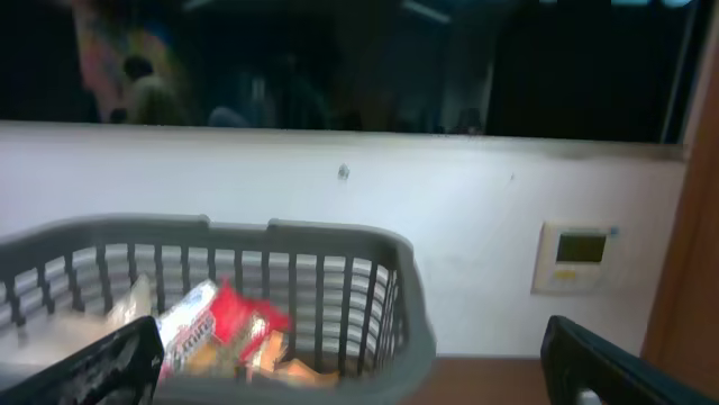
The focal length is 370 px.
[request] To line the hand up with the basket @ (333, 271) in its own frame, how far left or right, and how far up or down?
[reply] To center the basket @ (333, 271) on the tool axis, the gripper moves 0.032m left and 0.204m down.
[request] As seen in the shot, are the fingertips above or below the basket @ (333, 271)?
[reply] In the shot, the fingertips are below the basket @ (333, 271).
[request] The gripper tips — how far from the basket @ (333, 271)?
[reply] The distance from the fingertips to the basket @ (333, 271) is 0.377m.
